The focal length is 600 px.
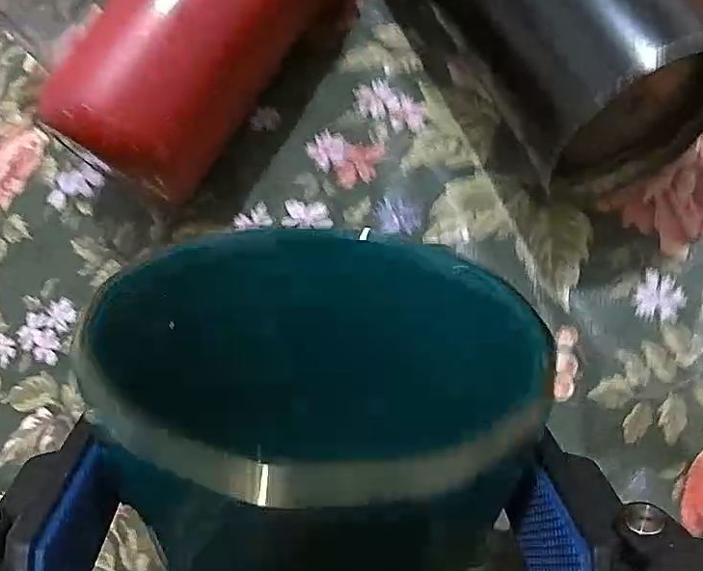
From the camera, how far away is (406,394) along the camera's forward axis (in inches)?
4.72

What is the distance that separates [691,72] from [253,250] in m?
0.118

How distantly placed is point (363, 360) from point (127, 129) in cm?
9.0

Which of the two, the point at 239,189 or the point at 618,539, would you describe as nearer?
the point at 618,539

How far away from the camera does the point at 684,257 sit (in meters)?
0.148

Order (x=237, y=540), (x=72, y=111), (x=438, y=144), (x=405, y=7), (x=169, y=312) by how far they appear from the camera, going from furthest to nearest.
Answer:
(x=405, y=7)
(x=438, y=144)
(x=72, y=111)
(x=169, y=312)
(x=237, y=540)

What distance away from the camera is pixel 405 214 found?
0.567 ft

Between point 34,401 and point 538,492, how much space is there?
17.2 cm

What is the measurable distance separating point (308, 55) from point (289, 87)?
0.046 feet

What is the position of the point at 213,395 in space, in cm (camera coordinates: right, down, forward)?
(-2.7, 2.2, 11.6)

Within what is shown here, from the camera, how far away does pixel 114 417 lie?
0.074 metres

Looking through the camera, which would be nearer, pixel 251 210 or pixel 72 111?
pixel 72 111

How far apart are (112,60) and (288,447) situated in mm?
115

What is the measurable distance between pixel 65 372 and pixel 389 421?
0.122 meters

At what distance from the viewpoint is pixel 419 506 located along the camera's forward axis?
0.068 m

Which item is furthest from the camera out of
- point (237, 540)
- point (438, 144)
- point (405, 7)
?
point (405, 7)

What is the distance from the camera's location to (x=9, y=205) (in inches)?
8.84

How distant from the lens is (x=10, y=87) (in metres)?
0.256

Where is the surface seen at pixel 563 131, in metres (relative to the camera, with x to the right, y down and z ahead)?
(0.047, -0.033, 0.123)

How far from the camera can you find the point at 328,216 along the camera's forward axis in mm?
180

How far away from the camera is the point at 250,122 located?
19.9 centimetres

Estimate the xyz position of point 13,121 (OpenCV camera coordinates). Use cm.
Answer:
(-16.2, -7.8, 24.5)

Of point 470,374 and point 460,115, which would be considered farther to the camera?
point 460,115
